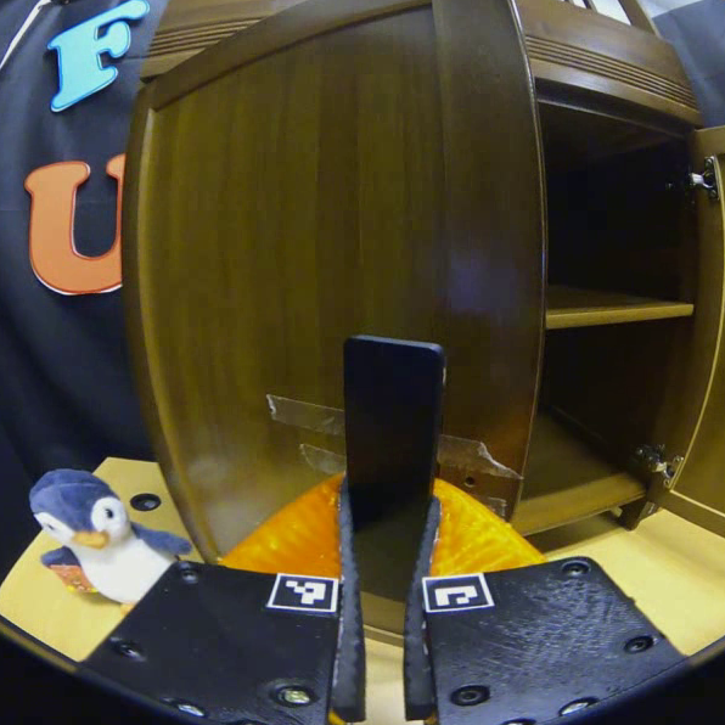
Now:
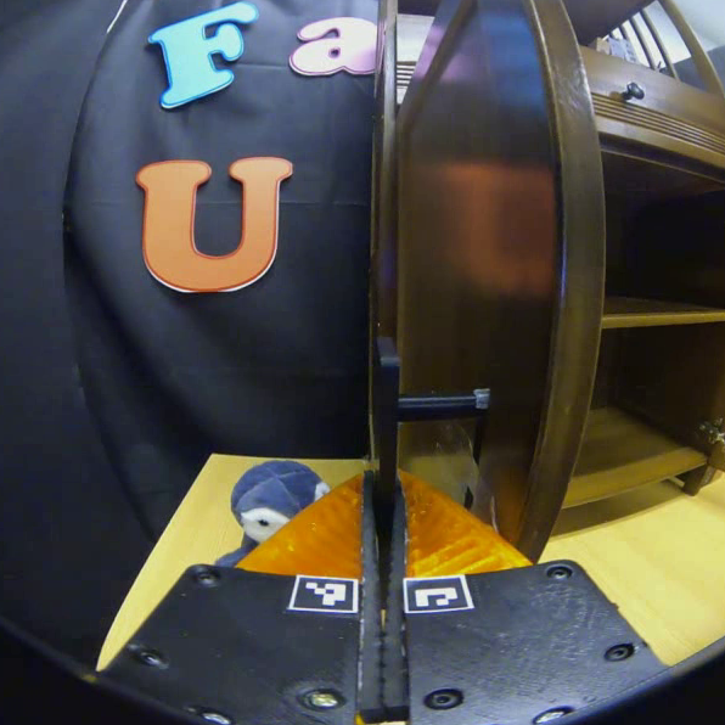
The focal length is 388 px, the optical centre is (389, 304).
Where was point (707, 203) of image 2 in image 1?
[643, 162]
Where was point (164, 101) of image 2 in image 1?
[54, 105]
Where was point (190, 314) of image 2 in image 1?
[73, 316]
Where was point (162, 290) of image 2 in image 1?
[48, 293]
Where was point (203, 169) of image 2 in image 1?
[83, 169]
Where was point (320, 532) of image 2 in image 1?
on the gripper
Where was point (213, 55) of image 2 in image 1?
[101, 54]
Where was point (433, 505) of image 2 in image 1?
on the gripper
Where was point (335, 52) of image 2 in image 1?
hidden
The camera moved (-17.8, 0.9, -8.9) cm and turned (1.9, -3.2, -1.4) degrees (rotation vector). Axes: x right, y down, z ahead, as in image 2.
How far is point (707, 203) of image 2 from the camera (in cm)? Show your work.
Same point in image 1: (643, 162)
Lens distortion: too large to triangulate
Depth ≈ 44.6 cm
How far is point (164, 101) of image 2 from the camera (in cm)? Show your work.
Same point in image 1: (54, 105)
Lens distortion: too large to triangulate
Depth ≈ 60.3 cm
